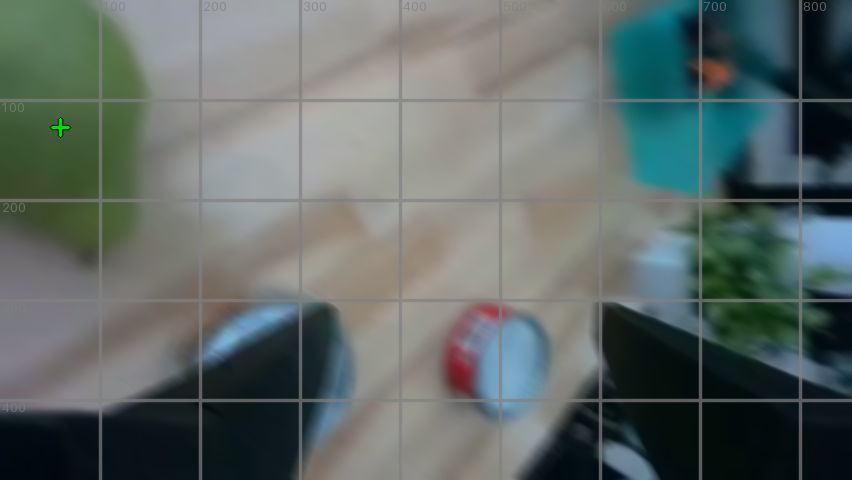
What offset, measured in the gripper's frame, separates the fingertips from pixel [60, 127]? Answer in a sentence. For the jaws to reach pixel [60, 127], they need to travel 0.123 meters to the left, 0.044 meters up and 0.037 meters forward.
